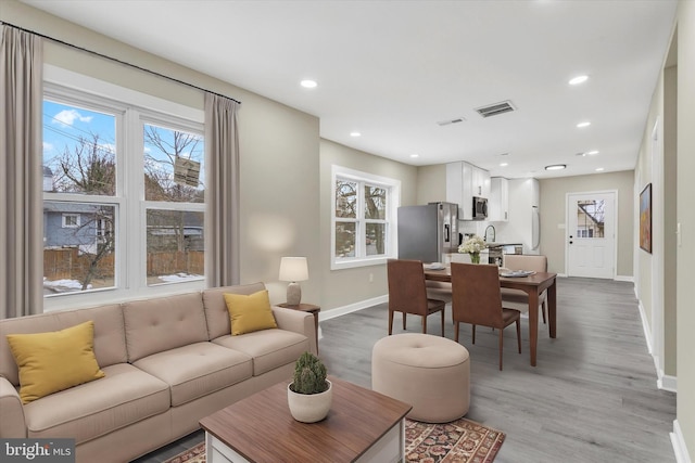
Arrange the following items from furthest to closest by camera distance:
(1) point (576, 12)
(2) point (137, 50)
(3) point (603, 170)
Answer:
(3) point (603, 170)
(2) point (137, 50)
(1) point (576, 12)

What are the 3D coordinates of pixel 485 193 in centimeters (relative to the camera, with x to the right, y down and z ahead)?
(306, -84, 795)

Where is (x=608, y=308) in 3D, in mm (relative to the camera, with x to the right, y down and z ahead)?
(4060, 1199, 5590)

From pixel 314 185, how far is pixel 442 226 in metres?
2.94

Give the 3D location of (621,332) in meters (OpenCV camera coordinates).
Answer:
(3.32, 1.22, 4.35)

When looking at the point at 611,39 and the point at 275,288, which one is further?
the point at 275,288

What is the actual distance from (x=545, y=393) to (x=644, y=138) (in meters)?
4.20

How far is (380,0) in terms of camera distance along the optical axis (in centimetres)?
215

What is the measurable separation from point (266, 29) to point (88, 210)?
71.4 inches

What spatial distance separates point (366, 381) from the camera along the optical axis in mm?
2980

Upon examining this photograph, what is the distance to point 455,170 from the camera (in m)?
6.89

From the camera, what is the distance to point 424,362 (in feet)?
7.66

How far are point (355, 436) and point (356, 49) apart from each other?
2.55 metres

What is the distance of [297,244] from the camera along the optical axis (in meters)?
4.05

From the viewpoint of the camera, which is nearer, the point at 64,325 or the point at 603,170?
the point at 64,325

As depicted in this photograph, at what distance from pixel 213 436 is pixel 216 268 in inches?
69.3

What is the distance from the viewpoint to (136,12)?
2301 mm

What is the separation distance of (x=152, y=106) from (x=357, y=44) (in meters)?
1.68

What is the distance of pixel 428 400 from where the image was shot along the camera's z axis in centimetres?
231

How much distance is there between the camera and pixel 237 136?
11.0ft

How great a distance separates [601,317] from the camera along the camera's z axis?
16.6 feet

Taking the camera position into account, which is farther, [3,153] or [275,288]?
[275,288]

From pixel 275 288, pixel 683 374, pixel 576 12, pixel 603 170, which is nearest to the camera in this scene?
pixel 683 374
